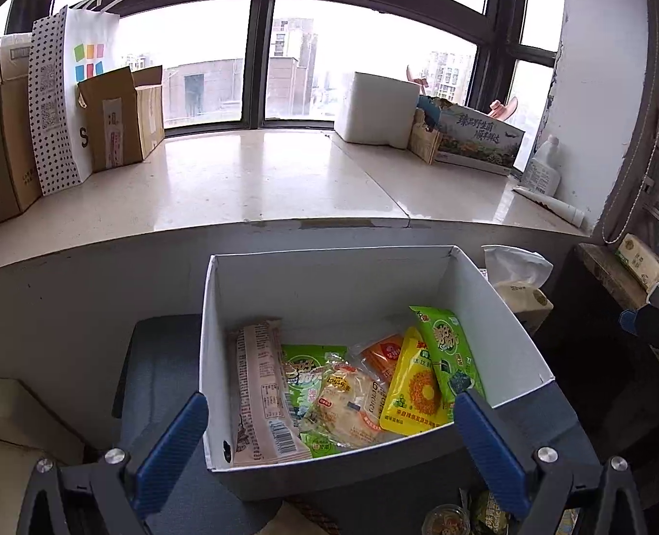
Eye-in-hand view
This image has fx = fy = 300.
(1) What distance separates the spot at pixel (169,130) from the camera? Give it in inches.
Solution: 26.6
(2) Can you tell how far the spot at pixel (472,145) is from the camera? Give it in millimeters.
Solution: 650
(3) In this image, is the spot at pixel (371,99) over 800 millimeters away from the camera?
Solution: No
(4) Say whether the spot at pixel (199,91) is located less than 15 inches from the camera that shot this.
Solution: No
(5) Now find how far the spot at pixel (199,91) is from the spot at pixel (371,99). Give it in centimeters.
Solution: 46.1
